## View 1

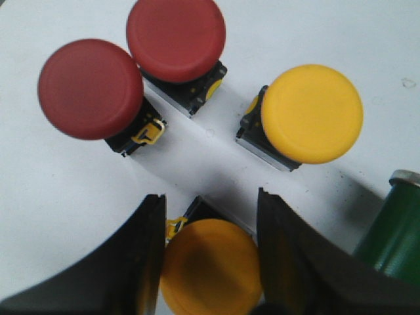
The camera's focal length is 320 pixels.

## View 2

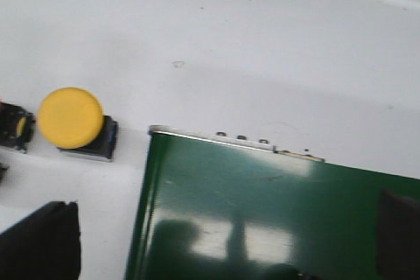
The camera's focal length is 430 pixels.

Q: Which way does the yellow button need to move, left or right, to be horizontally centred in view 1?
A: left
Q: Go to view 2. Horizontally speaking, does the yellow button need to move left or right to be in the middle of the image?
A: right
